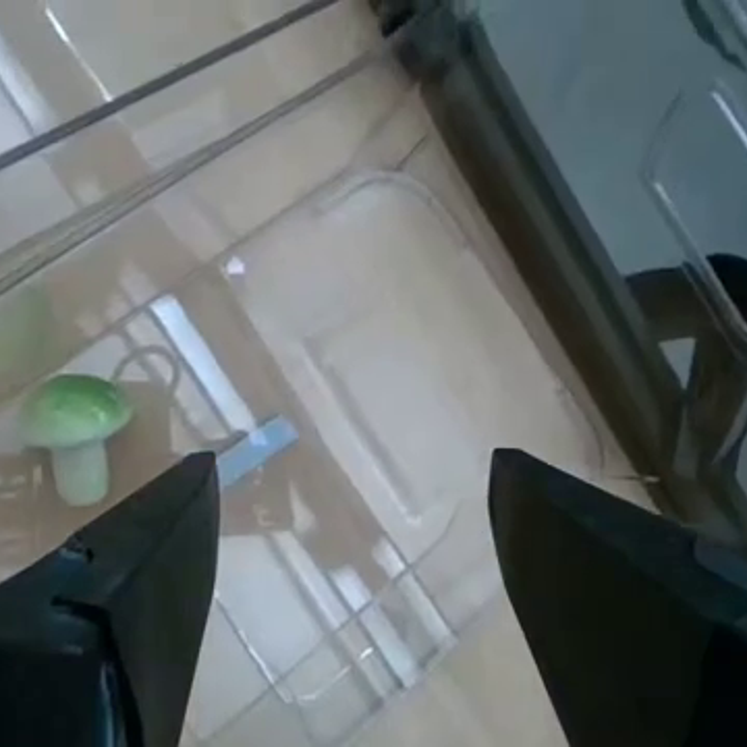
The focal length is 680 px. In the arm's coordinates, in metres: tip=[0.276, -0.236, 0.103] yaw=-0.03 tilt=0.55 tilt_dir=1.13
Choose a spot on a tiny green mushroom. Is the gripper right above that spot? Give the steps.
Tiny green mushroom: pixel (77, 411)
Spot straight below the gripper: (235, 480)
Offset right in the image ≈ -0.047 m
Offset up in the image ≈ 0.018 m
Image right, in the arm's axes = (cos(yaw), sin(yaw)) = (cos(-0.03), sin(-0.03)) = (1.000, -0.030)
Image up, in the arm's axes = (-sin(yaw), cos(yaw)) = (0.030, 1.000)
Move = offset right · image right + offset up · image up = -0.047 · (1.000, -0.030) + 0.018 · (0.030, 1.000) = (-0.046, 0.019) m
Goal = tip + move = (0.276, -0.236) + (-0.046, 0.019) = (0.230, -0.217) m
Distance to move = √((-0.046)² + 0.019²) = 0.050 m
Lined up (within 0.02 m)? 0.050 ≥ 0.02, so no
